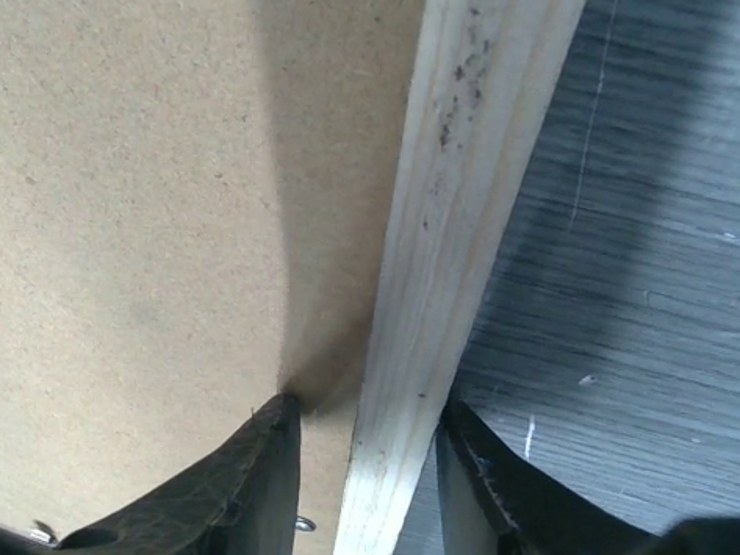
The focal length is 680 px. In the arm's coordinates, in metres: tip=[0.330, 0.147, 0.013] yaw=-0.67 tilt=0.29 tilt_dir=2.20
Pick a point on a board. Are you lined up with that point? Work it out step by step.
Board: at (10, 180)
Going straight down, the gripper lands at: (367, 410)
Gap right in the image ≈ -0.065 m
Gap up in the image ≈ 0.050 m
Image right, in the arm's axes = (cos(yaw), sin(yaw)) = (cos(-0.67), sin(-0.67)) = (0.784, -0.621)
Image up, in the arm's axes = (-sin(yaw), cos(yaw)) = (0.621, 0.784)
Move = gap right * image right + gap up * image up = -0.065 * (0.784, -0.621) + 0.050 * (0.621, 0.784) = (-0.020, 0.080) m
New position = tip + move = (0.330, 0.147) + (-0.020, 0.080) = (0.310, 0.227) m
Distance to move = sqrt((-0.020)^2 + 0.080^2) = 0.082 m
Lined up (within 0.02 m)? 0.082 >= 0.02, so no
